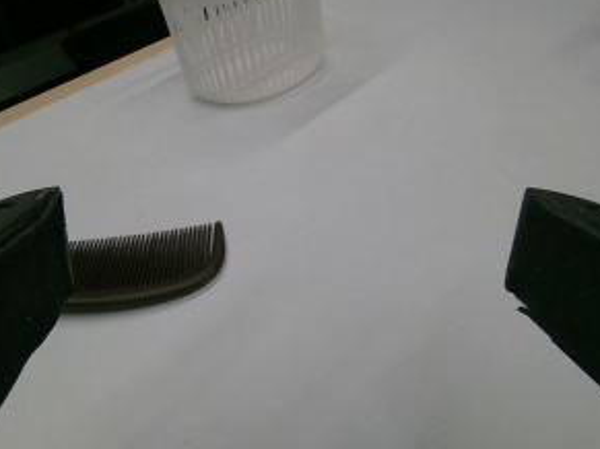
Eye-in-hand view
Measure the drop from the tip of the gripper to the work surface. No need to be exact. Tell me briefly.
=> The drop is 0.09 m.
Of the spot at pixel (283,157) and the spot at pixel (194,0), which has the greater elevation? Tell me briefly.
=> It's the spot at pixel (194,0).
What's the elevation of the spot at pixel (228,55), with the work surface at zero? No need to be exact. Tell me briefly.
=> It's 0.04 m up.
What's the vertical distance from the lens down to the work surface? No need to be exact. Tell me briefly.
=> It's 0.16 m up.
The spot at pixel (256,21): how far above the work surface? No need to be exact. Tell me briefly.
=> Its height is 0.06 m.
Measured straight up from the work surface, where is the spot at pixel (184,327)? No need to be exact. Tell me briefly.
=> Its height is 0.00 m.
